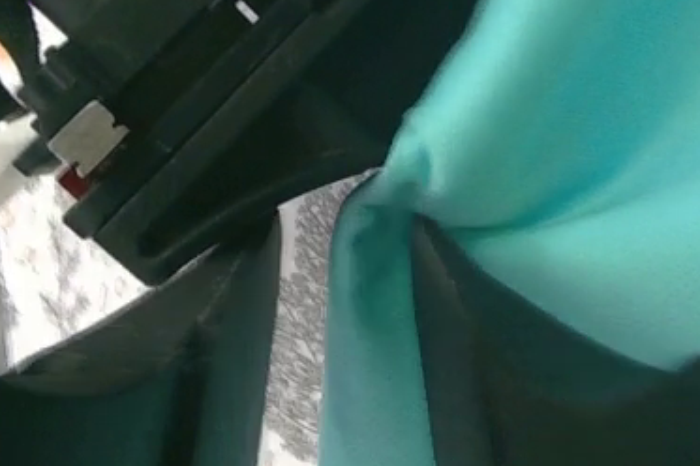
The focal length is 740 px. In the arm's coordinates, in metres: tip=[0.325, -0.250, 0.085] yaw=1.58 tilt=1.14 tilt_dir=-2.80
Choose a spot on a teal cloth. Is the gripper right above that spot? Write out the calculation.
Teal cloth: pixel (685, 130)
Spot straight below the gripper: (340, 225)
Error right in the picture ≈ 0.057 m
Error up in the picture ≈ 0.021 m
Picture right, in the arm's axes = (cos(yaw), sin(yaw)) = (cos(1.58), sin(1.58)) = (-0.009, 1.000)
Picture up, in the arm's axes = (-sin(yaw), cos(yaw)) = (-1.000, -0.009)
Move = error right × picture right + error up × picture up = 0.057 × (-0.009, 1.000) + 0.021 × (-1.000, -0.009) = (-0.022, 0.057) m
New position = tip + move = (0.325, -0.250) + (-0.022, 0.057) = (0.303, -0.193) m
Length of the move = √((-0.022)² + 0.057²) = 0.061 m
Lined up (within 0.02 m)? 0.061 ≥ 0.02, so no
